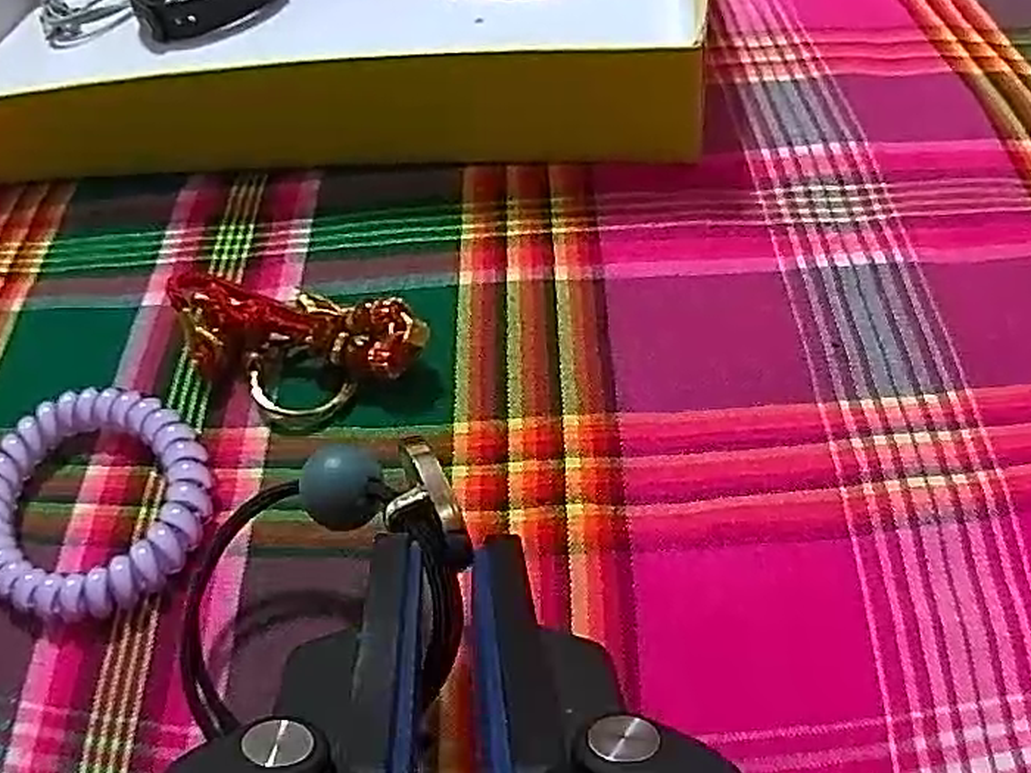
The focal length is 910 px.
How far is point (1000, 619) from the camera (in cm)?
12.6
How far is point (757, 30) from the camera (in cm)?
25.4
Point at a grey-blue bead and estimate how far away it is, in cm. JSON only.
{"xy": [338, 486], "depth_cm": 13.0}
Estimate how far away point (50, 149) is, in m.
0.242
